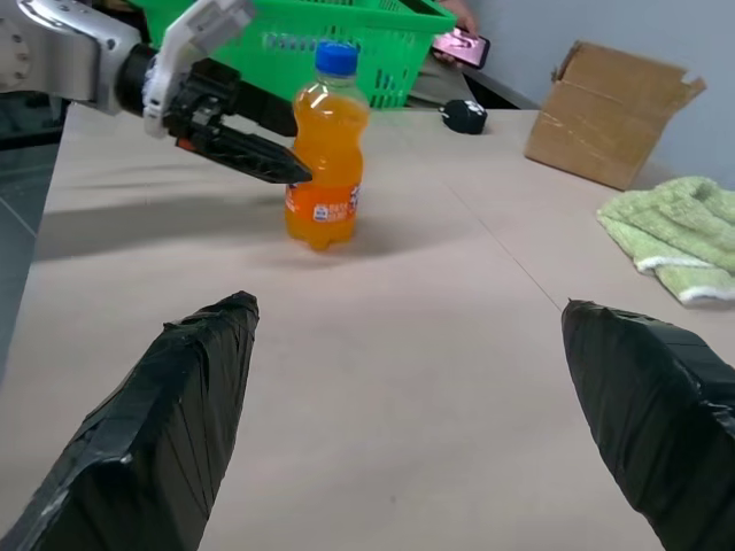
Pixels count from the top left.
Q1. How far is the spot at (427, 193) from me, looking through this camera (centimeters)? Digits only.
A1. 47.5

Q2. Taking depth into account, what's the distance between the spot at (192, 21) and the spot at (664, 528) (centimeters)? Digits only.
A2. 34.1

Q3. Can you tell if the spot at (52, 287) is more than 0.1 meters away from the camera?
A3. Yes

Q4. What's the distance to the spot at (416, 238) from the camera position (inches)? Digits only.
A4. 15.9

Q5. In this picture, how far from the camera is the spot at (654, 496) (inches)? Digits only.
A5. 2.7

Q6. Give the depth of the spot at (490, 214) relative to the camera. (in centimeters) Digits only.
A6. 46.3

